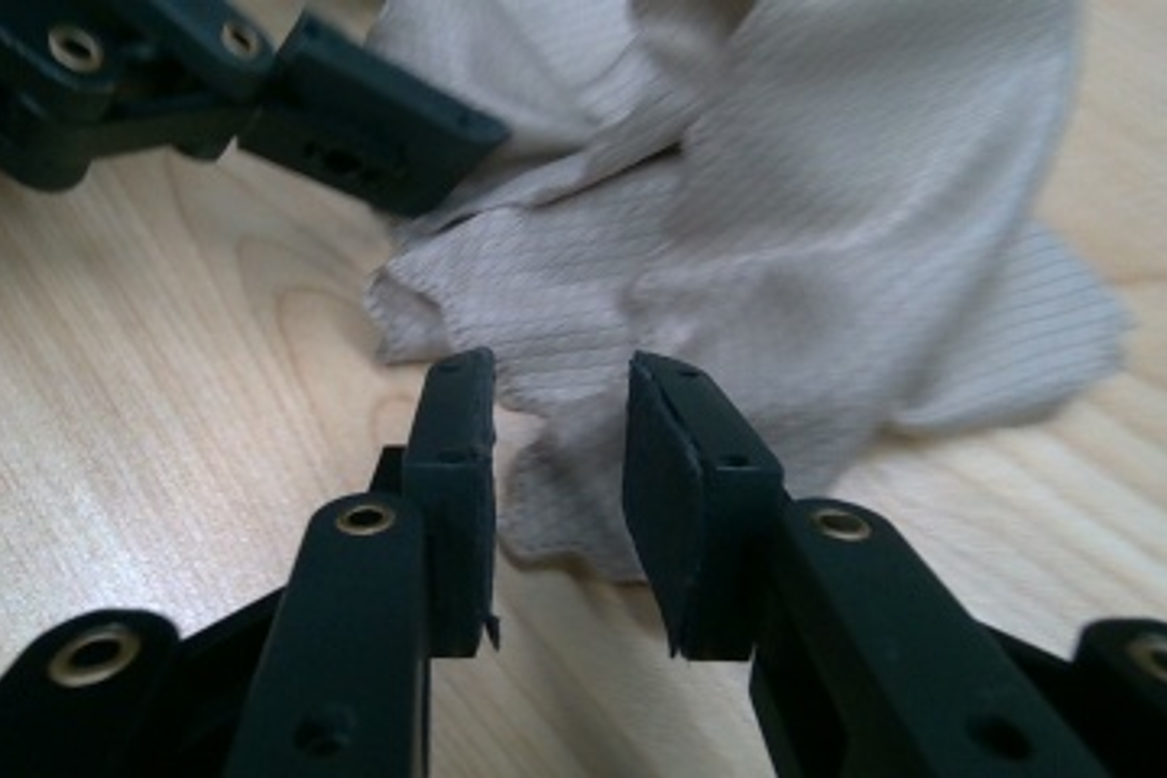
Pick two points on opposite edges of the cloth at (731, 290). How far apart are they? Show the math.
Actual size ≈ 13.3 cm
Endpoints: (371, 290), (1103, 290)
Size in the image = 1103 - 371 = 732 px
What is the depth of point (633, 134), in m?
0.118
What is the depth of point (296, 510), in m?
0.113
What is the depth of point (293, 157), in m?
0.110
